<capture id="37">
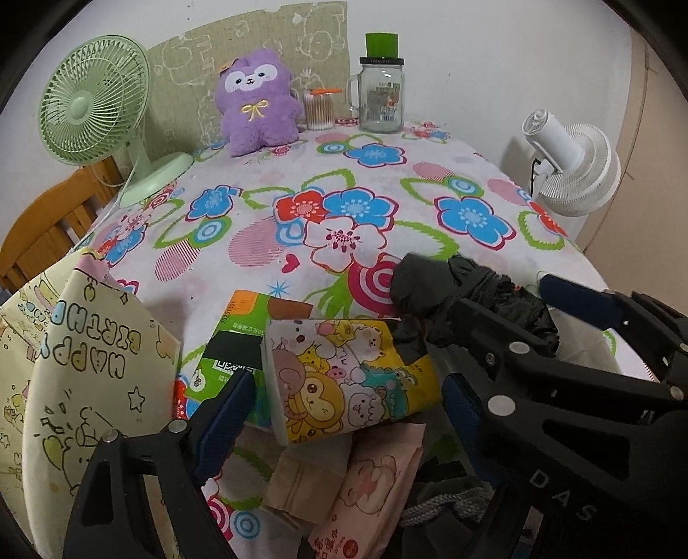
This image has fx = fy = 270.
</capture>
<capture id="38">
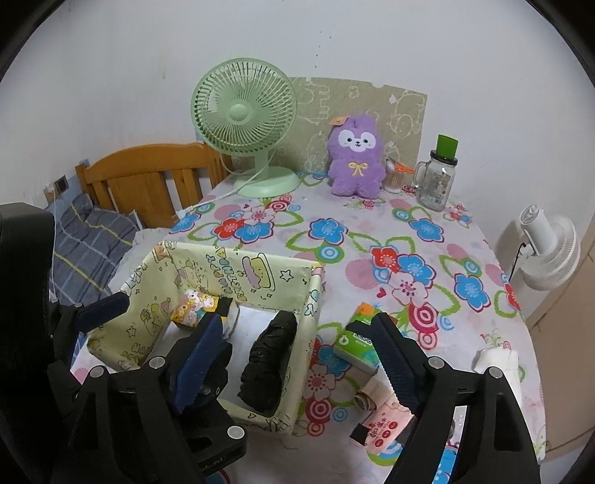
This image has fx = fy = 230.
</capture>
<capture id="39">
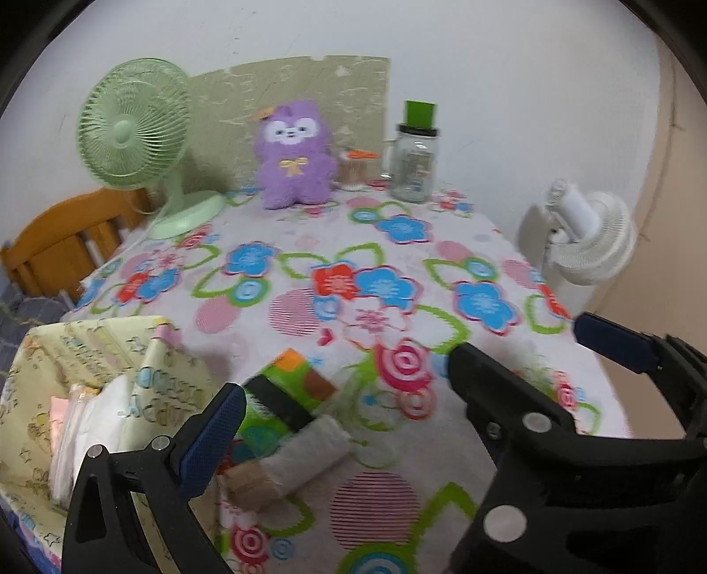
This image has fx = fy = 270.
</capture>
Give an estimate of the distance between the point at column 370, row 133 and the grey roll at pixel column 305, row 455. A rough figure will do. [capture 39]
Approx. 57 cm.

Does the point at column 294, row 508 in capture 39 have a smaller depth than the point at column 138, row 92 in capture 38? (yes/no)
Yes.

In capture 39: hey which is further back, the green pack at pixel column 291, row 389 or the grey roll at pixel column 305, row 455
The green pack.

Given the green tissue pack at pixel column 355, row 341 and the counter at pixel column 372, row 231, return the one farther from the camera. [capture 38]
The counter.

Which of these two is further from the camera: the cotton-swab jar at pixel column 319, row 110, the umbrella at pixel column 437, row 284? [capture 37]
The cotton-swab jar.

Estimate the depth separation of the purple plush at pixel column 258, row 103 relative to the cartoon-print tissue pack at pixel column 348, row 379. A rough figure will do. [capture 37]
Approx. 21 cm.

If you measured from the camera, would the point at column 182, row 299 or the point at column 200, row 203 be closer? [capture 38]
The point at column 182, row 299.

